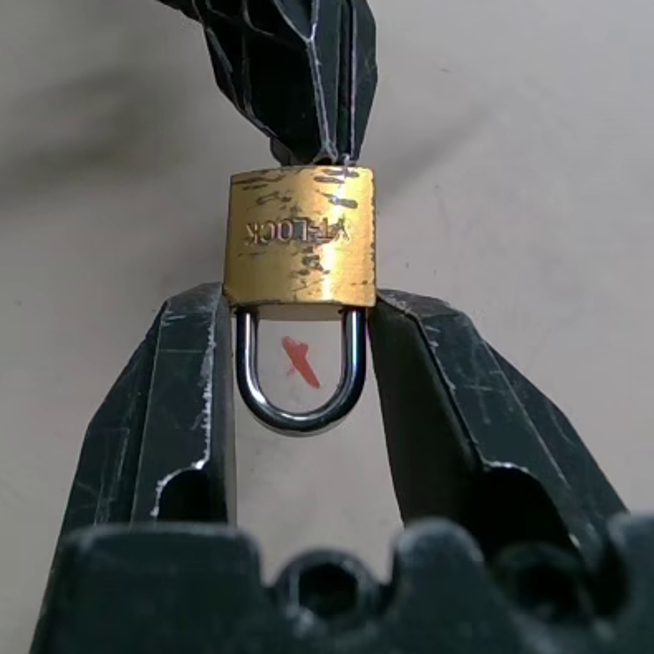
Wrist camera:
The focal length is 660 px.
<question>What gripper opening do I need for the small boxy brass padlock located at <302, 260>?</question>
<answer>Measured across, the small boxy brass padlock located at <302, 260> comes to 0.023 m.</answer>
